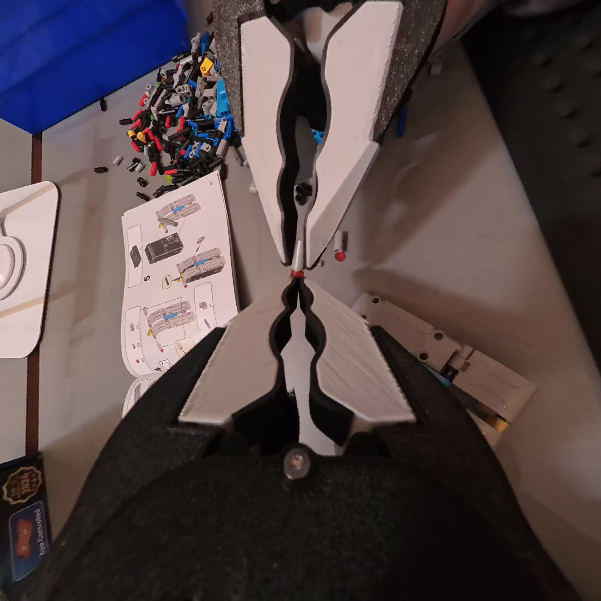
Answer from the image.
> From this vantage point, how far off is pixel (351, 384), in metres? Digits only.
0.073
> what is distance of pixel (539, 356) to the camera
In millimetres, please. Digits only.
165
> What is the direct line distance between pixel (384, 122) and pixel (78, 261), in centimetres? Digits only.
35.7
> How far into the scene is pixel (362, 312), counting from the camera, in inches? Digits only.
7.5
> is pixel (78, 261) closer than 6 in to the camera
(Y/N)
N
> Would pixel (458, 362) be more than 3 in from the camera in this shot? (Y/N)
Y
